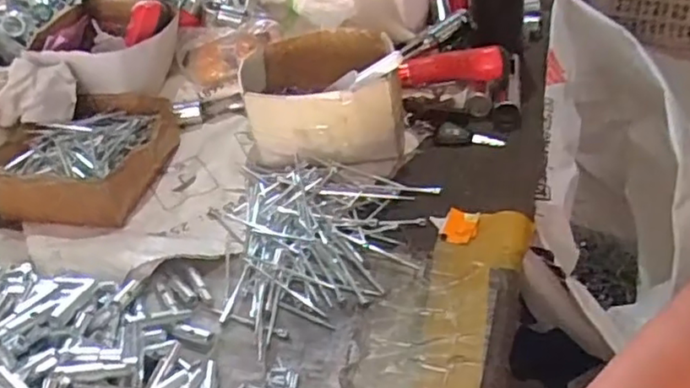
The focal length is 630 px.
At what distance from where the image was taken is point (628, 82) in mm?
882

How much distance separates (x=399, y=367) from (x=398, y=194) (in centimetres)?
19.8

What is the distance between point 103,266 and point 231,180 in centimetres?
16.9

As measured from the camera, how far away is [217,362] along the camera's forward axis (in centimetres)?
47.9

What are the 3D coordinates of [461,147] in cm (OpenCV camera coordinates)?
(12.2, -4.9, 66.3)

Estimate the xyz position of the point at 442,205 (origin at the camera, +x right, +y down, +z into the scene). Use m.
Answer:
(0.091, 0.010, 0.589)

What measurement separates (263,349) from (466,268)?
0.18m

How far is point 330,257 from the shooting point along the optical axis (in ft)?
1.79

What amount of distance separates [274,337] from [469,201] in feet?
0.74

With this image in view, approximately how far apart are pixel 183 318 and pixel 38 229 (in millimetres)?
222

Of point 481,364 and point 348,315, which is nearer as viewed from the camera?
point 481,364

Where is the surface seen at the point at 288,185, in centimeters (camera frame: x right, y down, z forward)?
(-5.6, -0.9, 62.0)

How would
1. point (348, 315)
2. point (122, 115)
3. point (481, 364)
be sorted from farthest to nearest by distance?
1. point (122, 115)
2. point (348, 315)
3. point (481, 364)

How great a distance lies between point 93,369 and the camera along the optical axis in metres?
0.42

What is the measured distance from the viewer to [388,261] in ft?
1.78

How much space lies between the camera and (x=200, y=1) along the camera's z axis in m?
0.80

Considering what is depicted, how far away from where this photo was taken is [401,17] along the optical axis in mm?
839

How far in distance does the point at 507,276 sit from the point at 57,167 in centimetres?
46.1

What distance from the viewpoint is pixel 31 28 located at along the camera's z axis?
0.83 m

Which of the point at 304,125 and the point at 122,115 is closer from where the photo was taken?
the point at 304,125

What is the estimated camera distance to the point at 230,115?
0.78m

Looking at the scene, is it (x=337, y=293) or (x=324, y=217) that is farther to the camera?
(x=324, y=217)

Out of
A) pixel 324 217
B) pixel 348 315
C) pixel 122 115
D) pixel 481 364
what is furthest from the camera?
pixel 122 115
